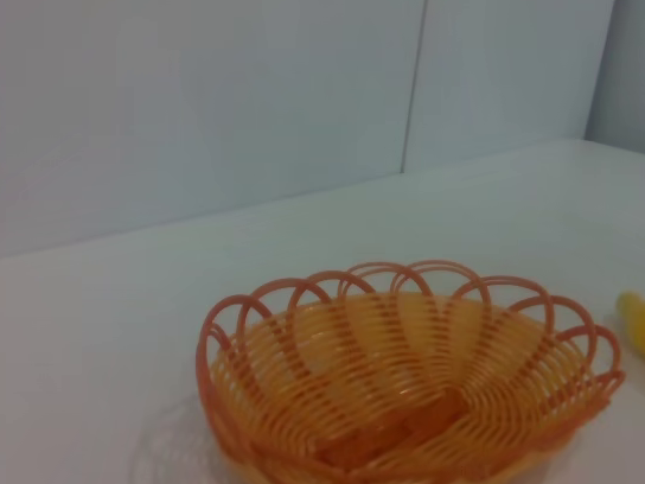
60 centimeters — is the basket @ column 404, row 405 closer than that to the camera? Yes
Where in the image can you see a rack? Rack not found
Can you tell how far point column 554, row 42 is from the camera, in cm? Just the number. 81.2
